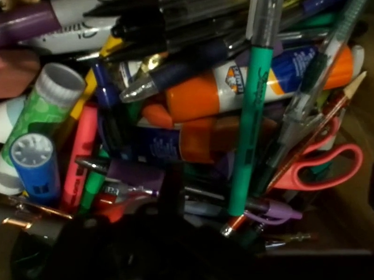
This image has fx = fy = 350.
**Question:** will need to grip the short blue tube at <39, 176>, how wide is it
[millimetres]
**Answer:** 17 millimeters.

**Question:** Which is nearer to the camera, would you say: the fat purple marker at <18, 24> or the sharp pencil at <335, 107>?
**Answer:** The fat purple marker.

